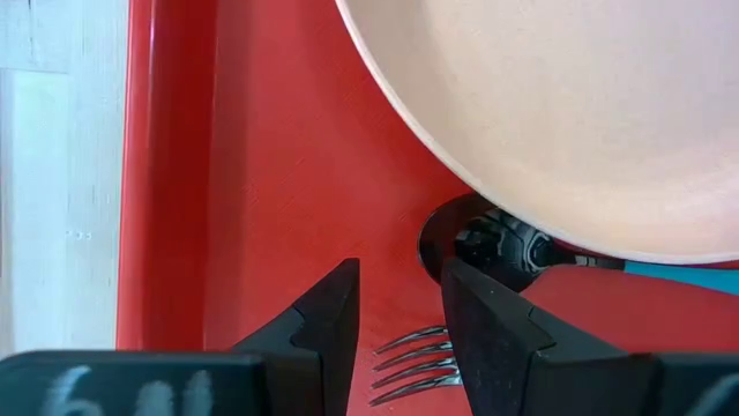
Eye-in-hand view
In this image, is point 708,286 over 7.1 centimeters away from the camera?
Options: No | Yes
Yes

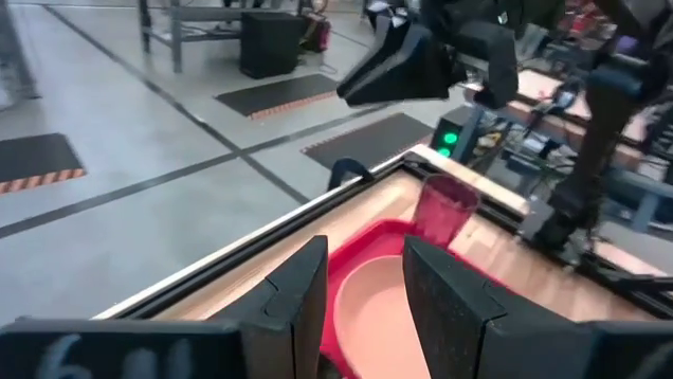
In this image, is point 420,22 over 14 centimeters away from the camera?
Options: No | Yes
Yes

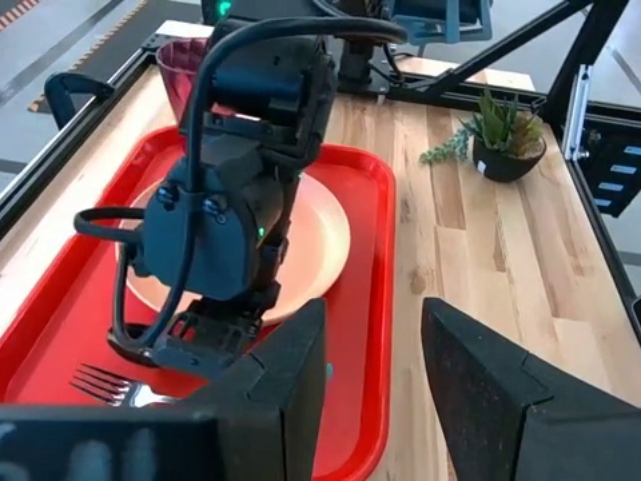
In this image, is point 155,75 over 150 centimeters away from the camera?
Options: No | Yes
No

